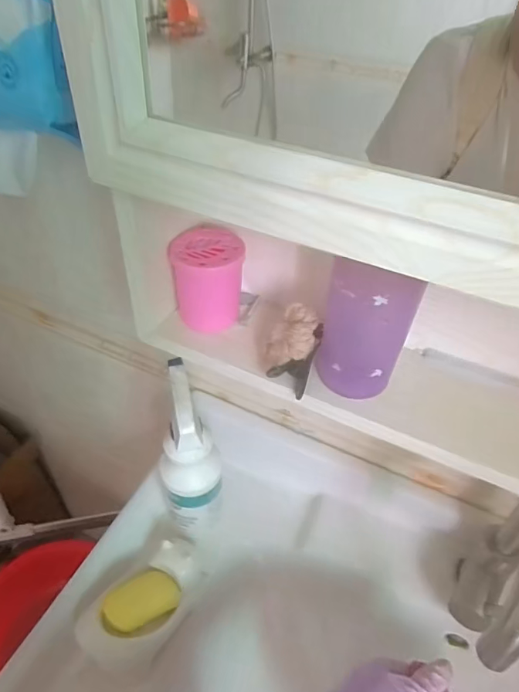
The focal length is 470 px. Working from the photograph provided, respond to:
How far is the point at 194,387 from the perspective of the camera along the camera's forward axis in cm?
63.6

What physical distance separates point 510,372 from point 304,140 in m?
1.94

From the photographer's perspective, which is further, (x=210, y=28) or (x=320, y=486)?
(x=210, y=28)

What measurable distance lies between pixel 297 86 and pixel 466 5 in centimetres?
69.4

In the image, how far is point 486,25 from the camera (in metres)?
0.54

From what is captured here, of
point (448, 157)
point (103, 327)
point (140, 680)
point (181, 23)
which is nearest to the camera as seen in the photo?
point (140, 680)

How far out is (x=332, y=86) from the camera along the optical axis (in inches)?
76.05

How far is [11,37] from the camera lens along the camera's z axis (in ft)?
1.02

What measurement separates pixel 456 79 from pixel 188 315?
1.391ft

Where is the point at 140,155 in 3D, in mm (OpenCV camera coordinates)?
(-75, -119, 294)

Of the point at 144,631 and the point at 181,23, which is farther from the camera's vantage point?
the point at 181,23

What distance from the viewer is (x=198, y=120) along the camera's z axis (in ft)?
6.28

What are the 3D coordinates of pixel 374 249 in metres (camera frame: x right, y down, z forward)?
(0.064, -0.053, 0.262)

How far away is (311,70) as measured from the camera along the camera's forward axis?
1.93 metres

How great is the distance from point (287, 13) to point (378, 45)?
387 mm

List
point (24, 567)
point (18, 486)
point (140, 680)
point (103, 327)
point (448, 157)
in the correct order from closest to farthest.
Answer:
point (140, 680) < point (448, 157) < point (103, 327) < point (24, 567) < point (18, 486)

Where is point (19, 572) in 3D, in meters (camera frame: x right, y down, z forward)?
(-0.437, 0.414, 0.860)

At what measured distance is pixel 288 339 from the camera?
0.39 metres

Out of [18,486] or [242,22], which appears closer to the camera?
[18,486]

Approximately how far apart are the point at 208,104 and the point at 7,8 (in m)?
1.77

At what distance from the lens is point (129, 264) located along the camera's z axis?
0.39 metres

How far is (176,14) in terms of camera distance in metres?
1.63

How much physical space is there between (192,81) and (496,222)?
6.214ft
